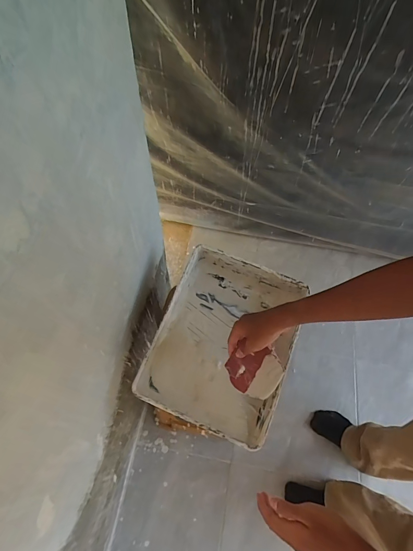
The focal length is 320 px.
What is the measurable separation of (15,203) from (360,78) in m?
0.655

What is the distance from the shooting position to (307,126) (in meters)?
0.762

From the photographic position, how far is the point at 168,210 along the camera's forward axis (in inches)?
51.11

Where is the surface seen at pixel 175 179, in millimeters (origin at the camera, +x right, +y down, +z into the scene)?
(-106, -328, 1086)

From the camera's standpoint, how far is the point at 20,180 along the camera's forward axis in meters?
0.277

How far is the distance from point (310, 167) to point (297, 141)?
10.7 cm

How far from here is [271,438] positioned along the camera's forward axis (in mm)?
1028

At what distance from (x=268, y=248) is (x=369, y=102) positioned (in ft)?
2.497

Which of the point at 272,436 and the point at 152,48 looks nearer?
the point at 152,48

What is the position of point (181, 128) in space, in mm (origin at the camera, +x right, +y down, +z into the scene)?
(-68, -394, 846)

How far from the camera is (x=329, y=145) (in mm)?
795

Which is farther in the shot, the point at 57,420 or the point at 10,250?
the point at 57,420

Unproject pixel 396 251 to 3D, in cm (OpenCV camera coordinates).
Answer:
(70.9, -8.9, 118.5)

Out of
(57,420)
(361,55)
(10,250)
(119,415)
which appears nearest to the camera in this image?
(10,250)

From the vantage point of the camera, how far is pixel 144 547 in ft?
2.854

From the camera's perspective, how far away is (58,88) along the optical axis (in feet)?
1.008

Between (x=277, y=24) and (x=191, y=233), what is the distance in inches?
34.16

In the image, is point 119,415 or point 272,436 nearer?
point 119,415

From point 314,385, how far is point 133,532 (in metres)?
0.696

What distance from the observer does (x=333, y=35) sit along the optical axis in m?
0.562

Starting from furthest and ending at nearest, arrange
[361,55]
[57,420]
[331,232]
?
[331,232]
[361,55]
[57,420]

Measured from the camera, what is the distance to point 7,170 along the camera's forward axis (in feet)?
0.858

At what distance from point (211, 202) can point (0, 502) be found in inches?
39.67
